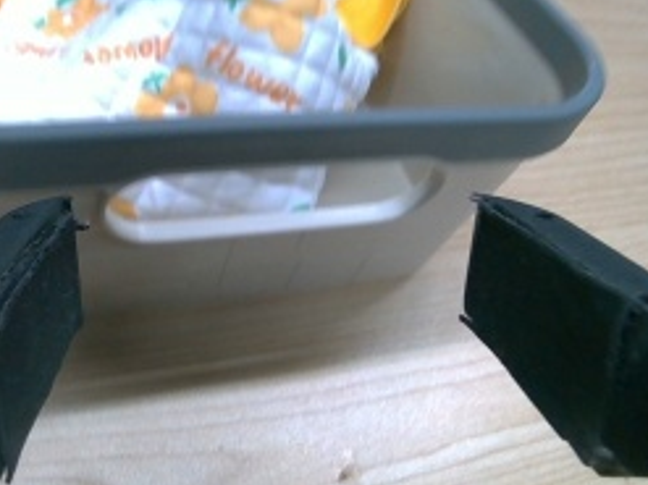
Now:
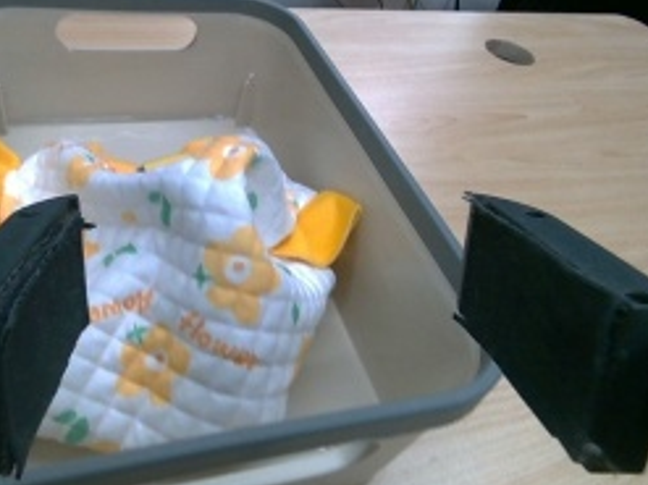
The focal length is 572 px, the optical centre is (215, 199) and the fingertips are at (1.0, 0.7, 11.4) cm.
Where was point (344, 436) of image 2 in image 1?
[406, 146]
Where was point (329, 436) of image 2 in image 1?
[388, 141]
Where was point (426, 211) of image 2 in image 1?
out of view
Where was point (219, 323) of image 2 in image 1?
[254, 50]
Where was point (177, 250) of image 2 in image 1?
out of view
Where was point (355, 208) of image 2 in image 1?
out of view
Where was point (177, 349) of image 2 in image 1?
[201, 93]
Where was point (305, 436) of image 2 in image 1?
[361, 132]
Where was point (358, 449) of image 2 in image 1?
[419, 188]
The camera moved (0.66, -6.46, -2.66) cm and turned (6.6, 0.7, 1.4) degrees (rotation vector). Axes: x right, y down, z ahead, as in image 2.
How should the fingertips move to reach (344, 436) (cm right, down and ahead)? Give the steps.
Same point in image 1: (406, 146)
Lens distortion: small
Corrected for the turn = (406, 146) rotated by (-6.6, -0.7, -1.4) degrees = (397, 208)
Disparity in y = 208 - 436 = -228 px
Pixels from centre = 208 - 199 = 9 px
Depth = (focal length * move down - pixels from centre * move ahead) / disparity = (572 * (-6.46) - 9 * (-2.66)) / (-228) = (-3695.12 - (-23.94)) / (-228) = -3671.18 / (-228) = 16.1 cm
Right of the camera = (x - centre x) * depth / focal length = (344 - 215) * 16.1 / 572 = 3.6 cm
Down from the camera = (y - centre y) * depth / focal length = (436 - 199) * 16.1 / 572 = 6.7 cm
Offset = (right, down, depth) - fingertips = (3.6, 6.7, 16.1) - (1.0, 0.7, 11.4) = (2.6, 6.0, 4.7) cm
Between the fingers? no
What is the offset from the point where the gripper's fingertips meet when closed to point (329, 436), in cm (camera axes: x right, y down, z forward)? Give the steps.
Same point in image 1: (388, 141)
Lens distortion: small
Corrected for the turn = (388, 141) rotated by (-6.6, -0.7, -1.4) degrees = (379, 203)
Disparity in y = 203 - 436 = -233 px
Pixels from centre = 203 - 199 = 4 px
Depth = (focal length * move down - pixels from centre * move ahead) / disparity = (572 * (-6.46) - 4 * (-2.66)) / (-233) = (-3695.12 - (-10.64)) / (-233) = -3684.48 / (-233) = 15.8 cm
Right of the camera = (x - centre x) * depth / focal length = (329 - 215) * 15.8 / 572 = 3.1 cm
Down from the camera = (y - centre y) * depth / focal length = (436 - 199) * 15.8 / 572 = 6.5 cm
Offset = (right, down, depth) - fingertips = (3.1, 6.5, 15.8) - (1.0, 0.7, 11.4) = (2.1, 5.8, 4.4) cm
Between the fingers? no
